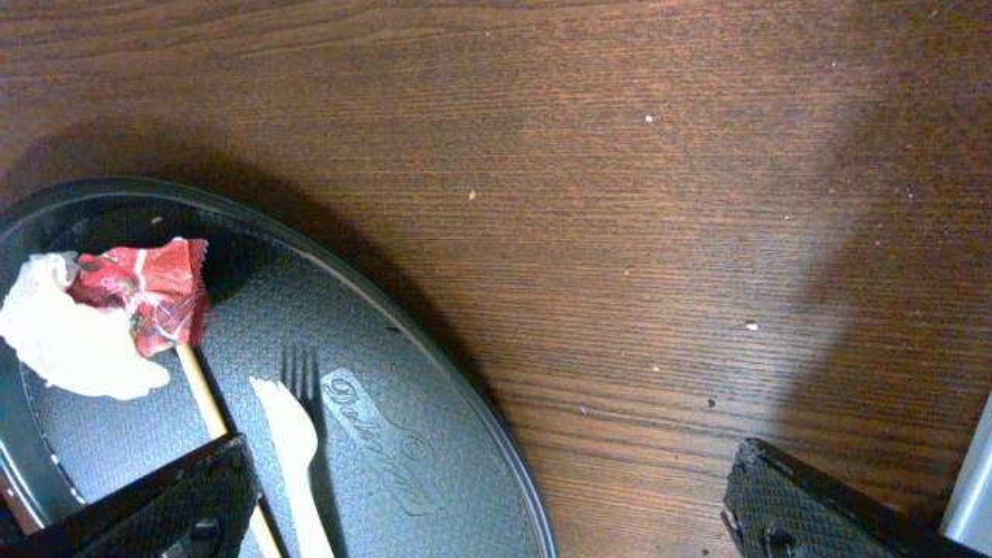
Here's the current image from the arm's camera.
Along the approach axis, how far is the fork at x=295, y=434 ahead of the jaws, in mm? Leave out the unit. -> 125
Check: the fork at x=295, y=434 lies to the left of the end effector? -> yes
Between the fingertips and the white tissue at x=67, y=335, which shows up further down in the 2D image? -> the fingertips
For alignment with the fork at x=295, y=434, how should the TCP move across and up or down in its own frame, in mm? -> 100 left, 106 down
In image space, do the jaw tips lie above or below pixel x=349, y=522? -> above
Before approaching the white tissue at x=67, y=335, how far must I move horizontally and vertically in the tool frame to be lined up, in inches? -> 8.1 left, 2.1 down
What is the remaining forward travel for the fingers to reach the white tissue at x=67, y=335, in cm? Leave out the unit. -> 13.3
